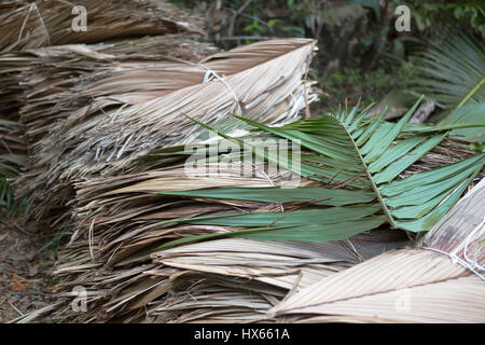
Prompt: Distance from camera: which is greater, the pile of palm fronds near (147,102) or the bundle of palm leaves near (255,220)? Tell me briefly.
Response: The pile of palm fronds is further.

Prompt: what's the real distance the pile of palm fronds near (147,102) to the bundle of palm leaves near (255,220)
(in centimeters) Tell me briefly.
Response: Straight line: 73 cm.

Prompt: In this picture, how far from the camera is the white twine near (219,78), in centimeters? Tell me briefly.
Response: It's roughly 240 cm from the lens.

